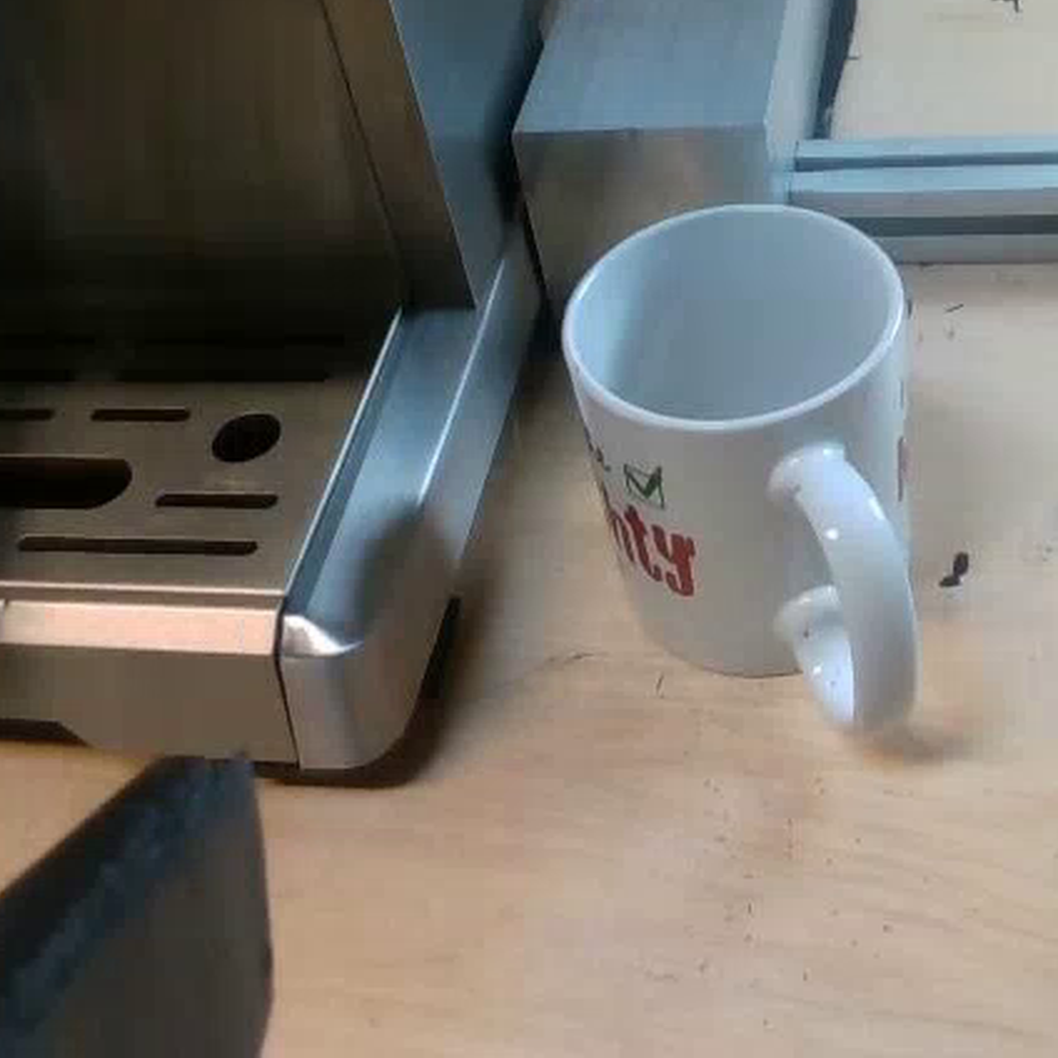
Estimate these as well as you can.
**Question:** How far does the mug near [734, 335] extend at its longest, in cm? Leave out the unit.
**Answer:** 12.0

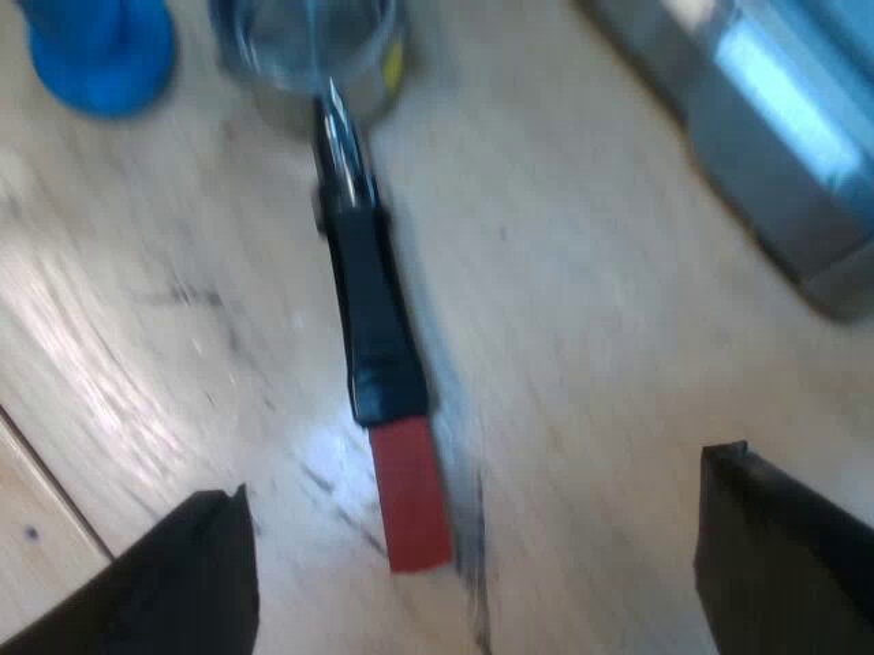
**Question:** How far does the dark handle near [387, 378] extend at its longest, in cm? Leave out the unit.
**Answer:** 7.2

